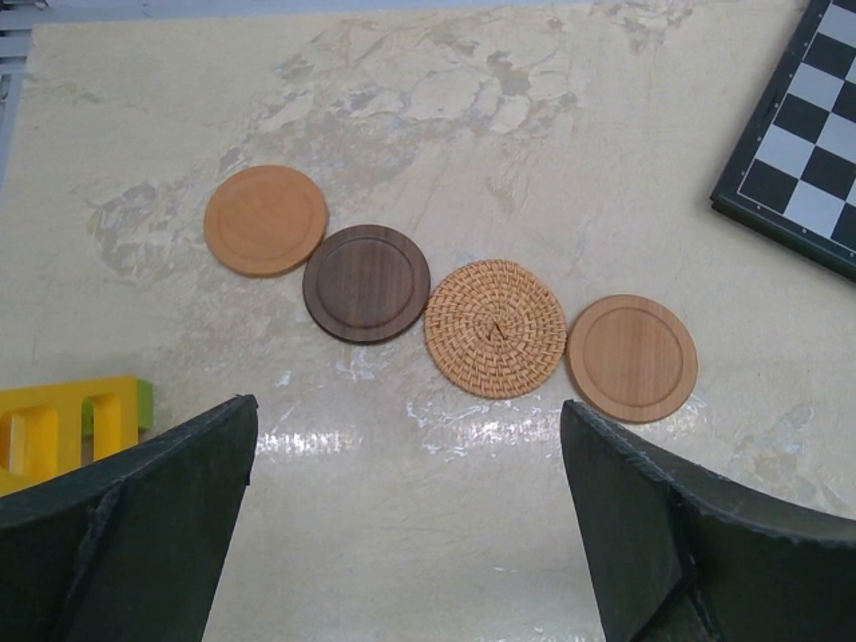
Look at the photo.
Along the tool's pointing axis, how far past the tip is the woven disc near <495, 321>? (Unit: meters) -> 0.162 meters
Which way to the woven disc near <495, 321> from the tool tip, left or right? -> right
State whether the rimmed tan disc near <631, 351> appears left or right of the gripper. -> right
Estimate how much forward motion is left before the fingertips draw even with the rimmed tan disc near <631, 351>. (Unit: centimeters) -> 14.3 centimeters
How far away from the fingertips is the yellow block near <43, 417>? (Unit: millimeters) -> 207 millimeters
